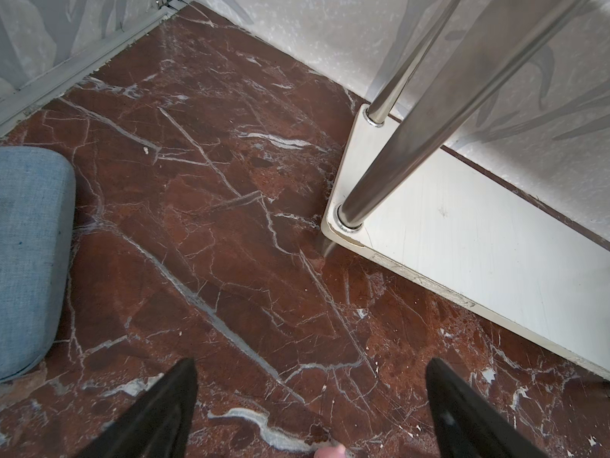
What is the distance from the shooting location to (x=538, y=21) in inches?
3.78

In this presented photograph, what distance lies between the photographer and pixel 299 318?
0.253 m

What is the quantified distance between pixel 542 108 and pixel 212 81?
0.547 meters

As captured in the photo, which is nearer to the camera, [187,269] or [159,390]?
[159,390]

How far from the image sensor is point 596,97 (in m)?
0.400

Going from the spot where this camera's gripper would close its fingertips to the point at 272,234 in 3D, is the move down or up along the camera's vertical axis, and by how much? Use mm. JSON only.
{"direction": "up", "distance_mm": 45}

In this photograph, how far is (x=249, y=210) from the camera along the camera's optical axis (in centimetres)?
28.7

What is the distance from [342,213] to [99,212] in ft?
0.718

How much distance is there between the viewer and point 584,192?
519 mm

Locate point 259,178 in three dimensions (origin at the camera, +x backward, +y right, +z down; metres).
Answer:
(-0.311, -0.053, -0.057)

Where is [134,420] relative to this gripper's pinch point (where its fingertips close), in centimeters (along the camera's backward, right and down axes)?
(2.6, -4.6, -0.4)

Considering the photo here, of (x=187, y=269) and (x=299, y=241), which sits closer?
(x=187, y=269)

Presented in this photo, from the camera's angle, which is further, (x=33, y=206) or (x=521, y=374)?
(x=521, y=374)

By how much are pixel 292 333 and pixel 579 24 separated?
546 millimetres

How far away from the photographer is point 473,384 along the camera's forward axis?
0.927 feet

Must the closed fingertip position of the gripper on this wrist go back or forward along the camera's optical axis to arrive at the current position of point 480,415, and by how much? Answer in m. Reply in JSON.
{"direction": "back", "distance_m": 0.030}

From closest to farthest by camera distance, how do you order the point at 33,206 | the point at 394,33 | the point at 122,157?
the point at 33,206, the point at 122,157, the point at 394,33

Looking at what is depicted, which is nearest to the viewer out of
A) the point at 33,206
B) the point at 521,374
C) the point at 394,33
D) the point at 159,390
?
the point at 159,390

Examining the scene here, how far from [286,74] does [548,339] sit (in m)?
0.471

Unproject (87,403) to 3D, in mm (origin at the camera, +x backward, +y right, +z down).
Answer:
(-182, -148, 111)

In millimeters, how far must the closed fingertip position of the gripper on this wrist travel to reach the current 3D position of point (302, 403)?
156

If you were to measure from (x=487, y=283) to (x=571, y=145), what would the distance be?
41.4cm

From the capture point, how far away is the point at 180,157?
288 mm

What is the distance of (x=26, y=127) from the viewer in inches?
9.82

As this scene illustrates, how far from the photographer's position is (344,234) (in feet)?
0.767

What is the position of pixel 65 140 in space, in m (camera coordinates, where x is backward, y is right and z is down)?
(-0.256, -0.230, -0.079)

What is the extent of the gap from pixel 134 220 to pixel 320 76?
1.198 feet
